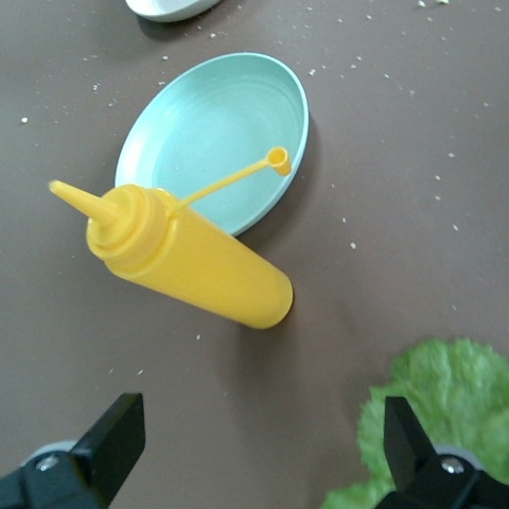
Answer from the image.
Q1. If the gripper were to line up with the mint-green plate located at (237, 105), would it shift left or right?
a: right
b: left
A1. b

Q2. Relative to where the hand is now, is the yellow squeeze bottle left or right?
a: left
b: right
A2. a

Q3. What's the depth to the yellow squeeze bottle?
a: 3.5 in
b: 7.0 in
A3. b

Q4. As the gripper's camera sees it, which way, up or down, to aim at the mint-green plate located at (237, 105)?
a: up
b: down
A4. a

